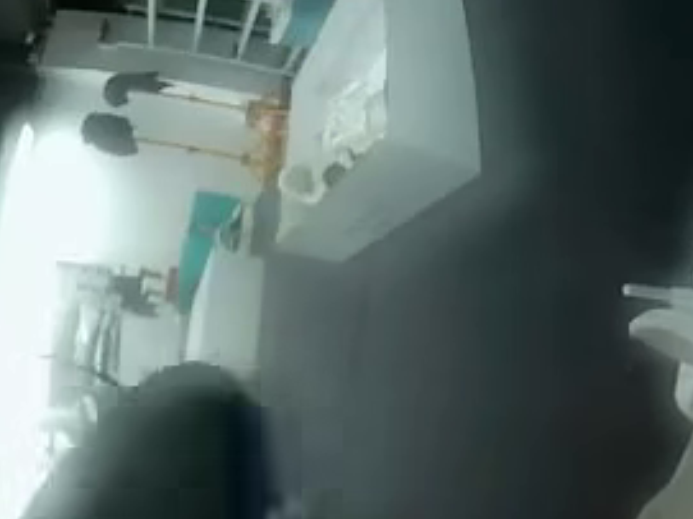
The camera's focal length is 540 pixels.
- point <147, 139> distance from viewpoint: 15.5 ft
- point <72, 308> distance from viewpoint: 5.2 ft
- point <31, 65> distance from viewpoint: 14.8 ft
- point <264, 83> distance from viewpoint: 17.0 ft
